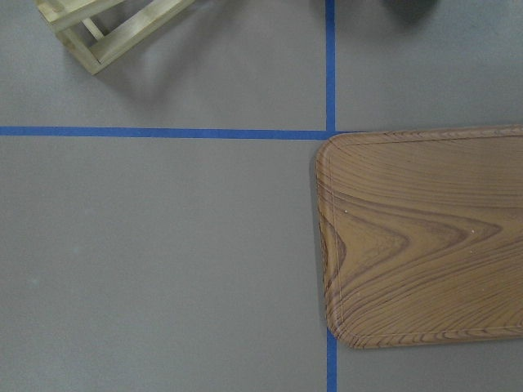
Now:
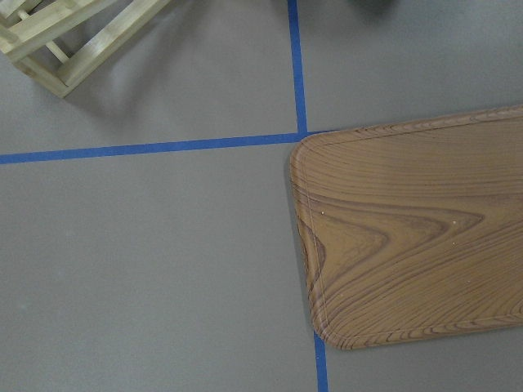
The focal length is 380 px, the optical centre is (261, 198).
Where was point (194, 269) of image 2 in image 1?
[213, 257]
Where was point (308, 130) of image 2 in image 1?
[336, 129]
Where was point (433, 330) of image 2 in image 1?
[445, 335]
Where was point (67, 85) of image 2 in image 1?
[100, 62]
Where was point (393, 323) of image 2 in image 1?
[407, 326]
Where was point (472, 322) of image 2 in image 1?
[483, 330]
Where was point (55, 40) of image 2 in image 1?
[92, 17]
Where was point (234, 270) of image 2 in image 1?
[252, 261]
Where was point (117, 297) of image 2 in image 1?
[132, 279]
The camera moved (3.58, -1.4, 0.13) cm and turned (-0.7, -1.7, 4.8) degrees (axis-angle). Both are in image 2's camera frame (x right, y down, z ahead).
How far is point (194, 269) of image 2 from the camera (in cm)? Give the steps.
In image 1: (213, 257)
Lens distortion: small
Without the rotation = (213, 257) rotated by (0.7, 1.7, -4.8) degrees = (229, 255)
Shift in x = 229 - 194 = 35 px
Pixels from centre = 229 - 261 = -32 px
Depth = (focal length * move right - pixels from centre * move ahead) / shift = (380 * 3.58 - (-32) * 0.13) / 35 = (1360.4 - (-4.16)) / 35 = 1364.56 / 35 = 39.0 cm
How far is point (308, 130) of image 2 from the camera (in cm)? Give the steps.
In image 1: (336, 129)
Lens distortion: small
Without the rotation = (336, 129) rotated by (0.7, 1.7, -4.8) degrees = (342, 117)
Shift in x = 342 - 308 = 34 px
Pixels from centre = 342 - 261 = 81 px
Depth = (focal length * move right - pixels from centre * move ahead) / shift = (380 * 3.58 - 81 * 0.13) / 34 = (1360.4 - 10.53) / 34 = 1349.87 / 34 = 39.7 cm
